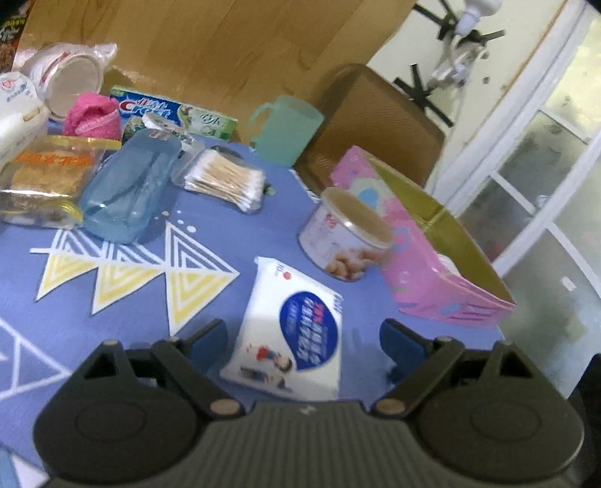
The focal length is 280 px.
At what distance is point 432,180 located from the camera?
0.698m

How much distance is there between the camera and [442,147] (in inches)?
22.88

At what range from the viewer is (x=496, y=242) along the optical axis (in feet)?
1.966

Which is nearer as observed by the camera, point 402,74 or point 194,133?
point 194,133

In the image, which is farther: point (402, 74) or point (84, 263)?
point (402, 74)

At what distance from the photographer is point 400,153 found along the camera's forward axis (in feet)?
1.805

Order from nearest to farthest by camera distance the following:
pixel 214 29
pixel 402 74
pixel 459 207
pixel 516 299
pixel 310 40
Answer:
pixel 214 29 → pixel 310 40 → pixel 402 74 → pixel 516 299 → pixel 459 207

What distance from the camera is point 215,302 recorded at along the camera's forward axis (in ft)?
0.544

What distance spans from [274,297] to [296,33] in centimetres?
42.0

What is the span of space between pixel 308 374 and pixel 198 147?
24.5 centimetres

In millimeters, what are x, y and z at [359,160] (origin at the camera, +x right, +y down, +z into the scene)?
(78, -148, 404)

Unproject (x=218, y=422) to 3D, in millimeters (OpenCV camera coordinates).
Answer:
(-20, 37, 53)

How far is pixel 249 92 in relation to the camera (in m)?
0.401

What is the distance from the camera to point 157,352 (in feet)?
0.262

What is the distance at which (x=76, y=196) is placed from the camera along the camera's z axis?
12.3cm

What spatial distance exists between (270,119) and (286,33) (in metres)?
0.160

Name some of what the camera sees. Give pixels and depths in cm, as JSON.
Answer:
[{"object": "pink cloth", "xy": [94, 115], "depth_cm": 15.8}, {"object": "toothpaste box", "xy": [169, 110], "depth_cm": 30.3}, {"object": "round tin", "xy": [346, 233], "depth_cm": 23.7}, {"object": "blue plastic case", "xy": [127, 191], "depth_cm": 15.2}, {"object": "green mug", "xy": [286, 128], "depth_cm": 38.0}, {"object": "brown chair", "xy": [379, 124], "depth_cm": 48.9}]

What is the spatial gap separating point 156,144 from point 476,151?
76.3 centimetres
